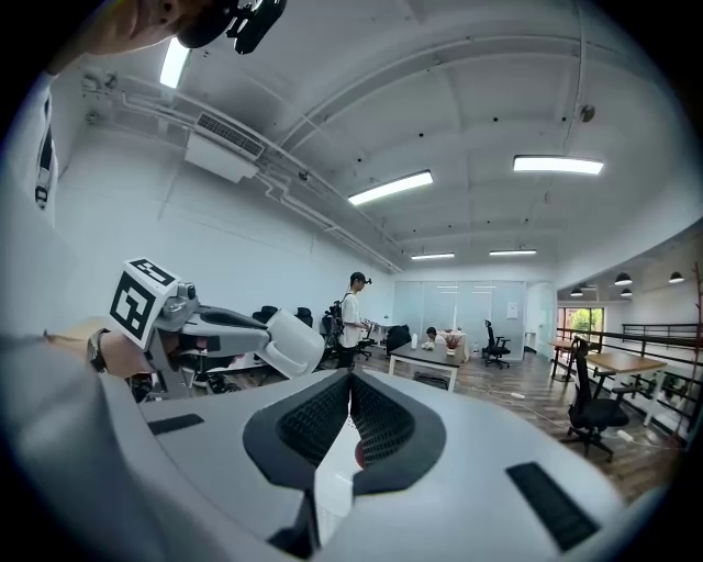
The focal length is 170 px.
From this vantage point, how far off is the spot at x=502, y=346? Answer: Looking through the camera, the spot at x=502, y=346 is about 301 centimetres away.
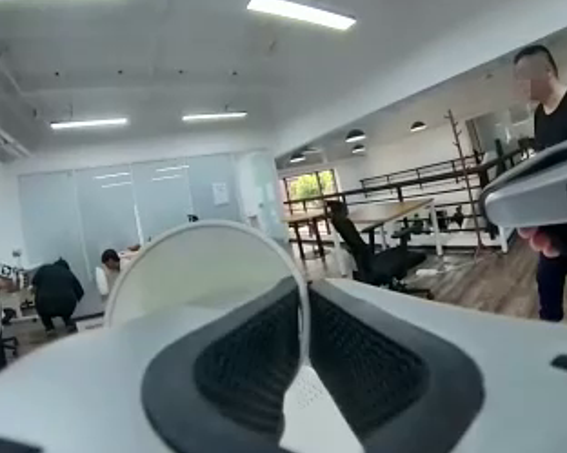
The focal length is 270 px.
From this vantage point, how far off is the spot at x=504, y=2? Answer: Looking through the camera, the spot at x=504, y=2 is about 171 centimetres away.
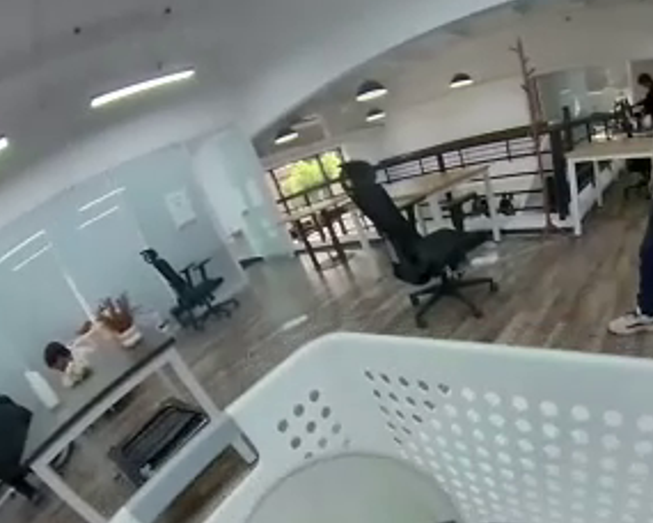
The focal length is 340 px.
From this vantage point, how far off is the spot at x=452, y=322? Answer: Looking through the camera, the spot at x=452, y=322 is about 213 centimetres away.
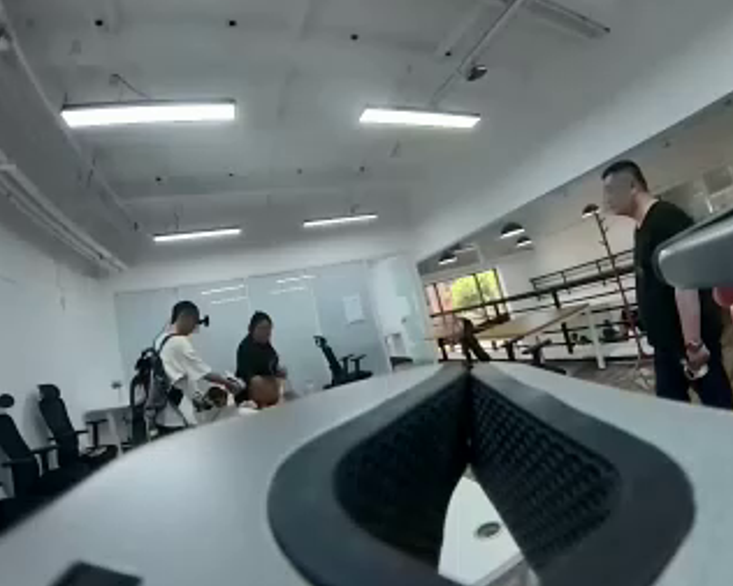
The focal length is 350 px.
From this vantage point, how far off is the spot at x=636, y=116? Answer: Looking through the camera, the spot at x=636, y=116 is about 234 centimetres away.
